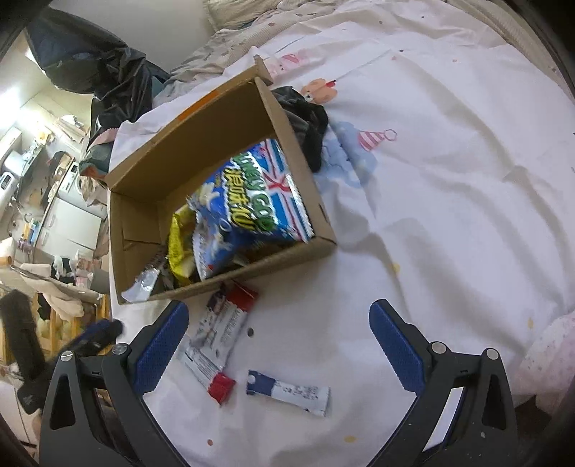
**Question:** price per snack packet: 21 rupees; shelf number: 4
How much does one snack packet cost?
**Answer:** One snack packet costs 21 rupees.

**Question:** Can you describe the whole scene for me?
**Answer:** An open brown cardboard box holding colourful packets sits on a pale printed sheet. A few small packets lie on the sheet in front of it, and two dark gripper fingers reach in from the bottom of the view. Dark fabric and a cluttered area can be seen at the upper left and along the left side.

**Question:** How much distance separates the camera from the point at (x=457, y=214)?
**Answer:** Around 0.161 m.

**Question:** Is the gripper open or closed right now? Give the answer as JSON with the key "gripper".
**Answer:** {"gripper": "open"}

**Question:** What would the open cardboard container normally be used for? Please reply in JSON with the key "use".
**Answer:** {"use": "storing or carrying things"}

